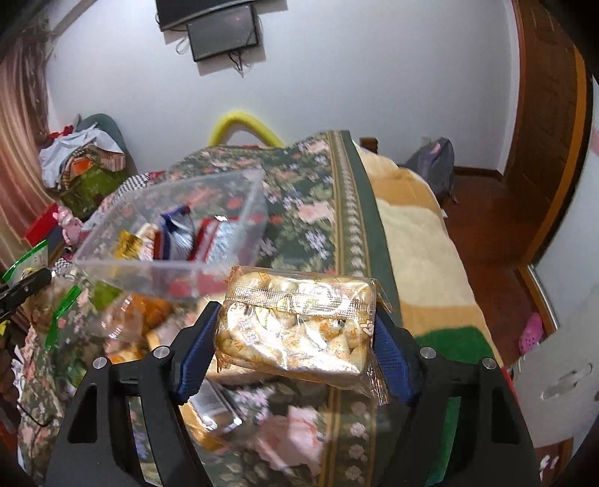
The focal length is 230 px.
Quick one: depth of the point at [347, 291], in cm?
It's roughly 9.8 cm from the lens.
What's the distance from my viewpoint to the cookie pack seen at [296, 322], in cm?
9.6 cm, roughly.
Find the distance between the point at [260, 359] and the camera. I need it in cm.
Close to 9.0 cm.
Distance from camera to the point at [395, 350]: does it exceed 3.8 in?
No
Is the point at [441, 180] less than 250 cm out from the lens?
Yes
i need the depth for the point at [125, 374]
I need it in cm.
It's about 5.7 cm away.
